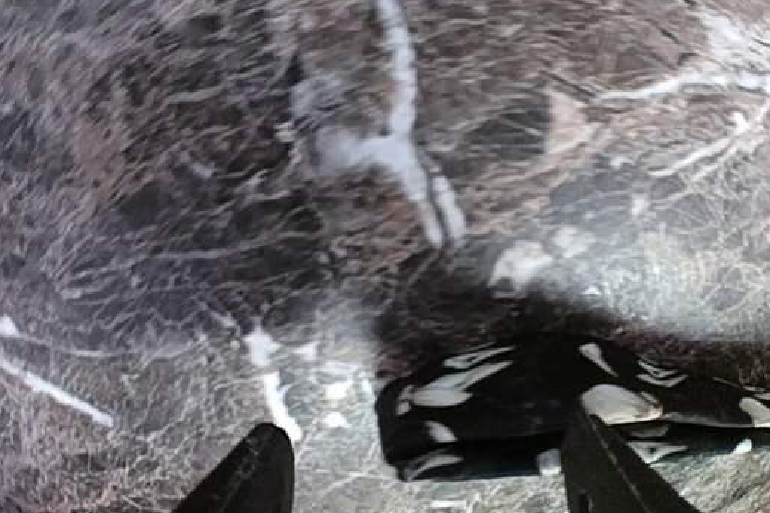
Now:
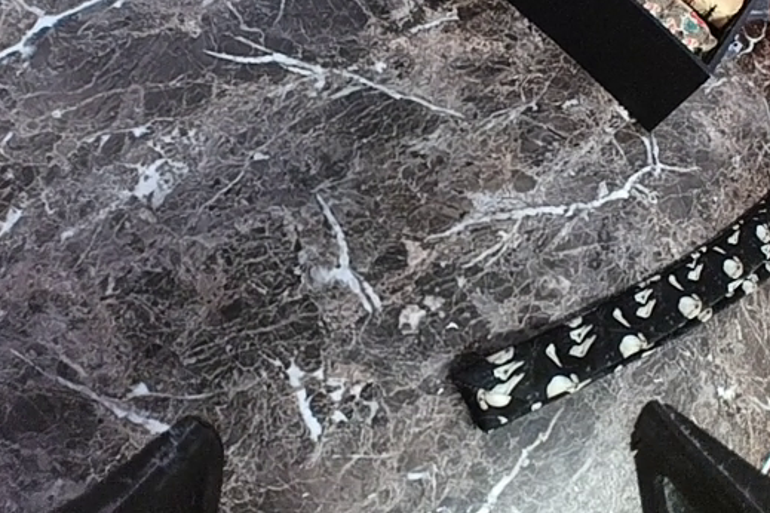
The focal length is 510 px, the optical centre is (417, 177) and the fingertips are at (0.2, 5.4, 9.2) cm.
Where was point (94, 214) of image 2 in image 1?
out of view
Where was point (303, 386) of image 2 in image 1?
[275, 367]
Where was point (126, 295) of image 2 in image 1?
out of view
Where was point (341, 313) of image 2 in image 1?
[374, 241]
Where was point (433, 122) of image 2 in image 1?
out of view
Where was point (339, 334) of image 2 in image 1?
[360, 283]
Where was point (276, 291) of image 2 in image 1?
[233, 175]
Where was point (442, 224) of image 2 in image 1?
[641, 71]
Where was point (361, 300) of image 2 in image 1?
[422, 217]
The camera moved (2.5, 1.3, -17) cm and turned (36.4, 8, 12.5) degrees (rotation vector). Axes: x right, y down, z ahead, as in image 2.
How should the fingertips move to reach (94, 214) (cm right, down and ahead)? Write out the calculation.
In image 1: out of view, so can't triangulate
Depth ≈ 24.0 cm
Right of the camera ≈ -17.7 cm
Down from the camera ≈ 2.0 cm
From the fingertips = (right, down, depth) − fingertips = (-17.7, 2.0, 24.0) − (0.2, 5.4, 9.2) = (-17.9, -3.4, 14.8) cm
Between the fingers? no
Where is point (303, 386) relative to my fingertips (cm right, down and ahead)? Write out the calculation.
In image 1: (275, 367)
Lens distortion: significant, but it mostly cancels in the depth
Without the rotation = (275, 367) rotated by (-36.4, -8, -12.5) degrees = (185, 1080)
Shift in y = 1080 − 386 = 694 px
Pixels from centre = 1080 − 177 = 903 px
Depth = (focal length × move down − pixels from centre × move ahead) ÷ shift = (510 × 1.3 − 903 × (-17)) ÷ 694 = (663 − (-15351)) ÷ 694 = 16014 ÷ 694 = 23.1 cm
Right of the camera ≈ -5.6 cm
Down from the camera ≈ 10.3 cm
From the fingertips = (right, down, depth) − fingertips = (-5.6, 10.3, 23.1) − (0.2, 5.4, 9.2) = (-5.8, 4.9, 13.9) cm
Between the fingers? no
